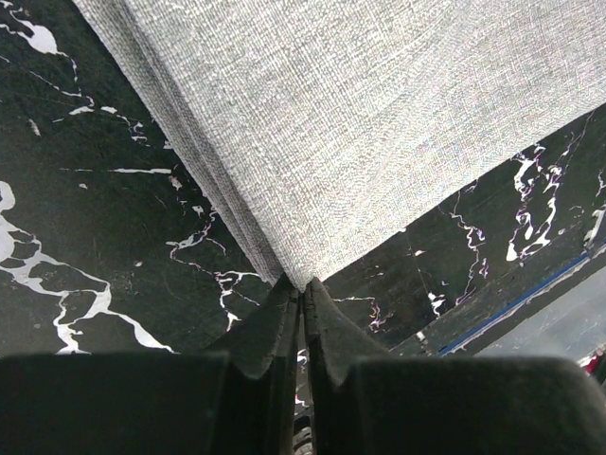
Is the gap between the fingertips and the cloth at (338, 108) smaller than 8 centimetres? Answer yes or no.

Yes

